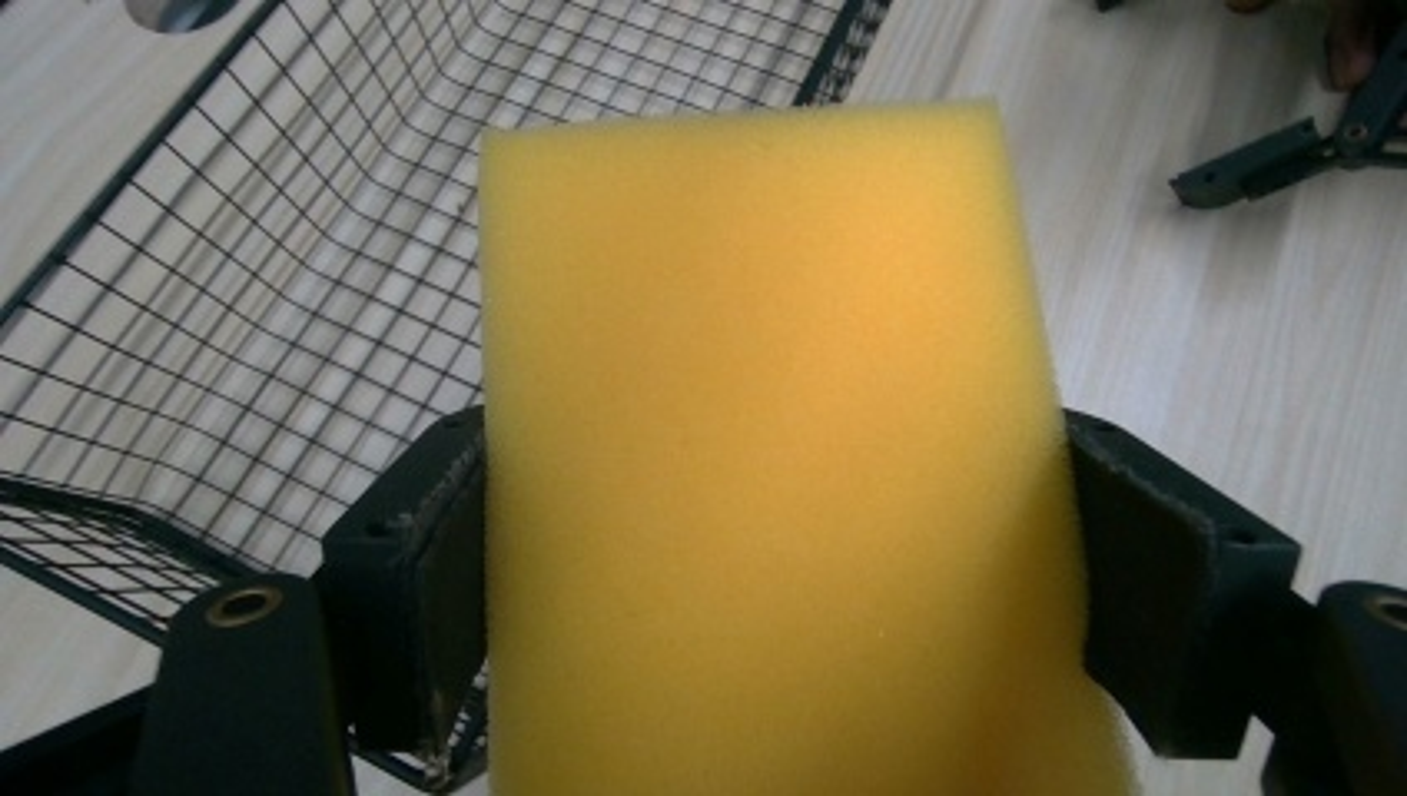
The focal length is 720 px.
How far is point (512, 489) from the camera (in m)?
0.082
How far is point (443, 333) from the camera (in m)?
0.246
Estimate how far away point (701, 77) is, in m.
0.277
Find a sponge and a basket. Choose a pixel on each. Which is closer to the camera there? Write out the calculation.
Sponge: at (788, 588), depth ≈ 7.8 cm
Basket: at (240, 316), depth ≈ 23.7 cm
Depths: 7.8 < 23.7
Closer: sponge
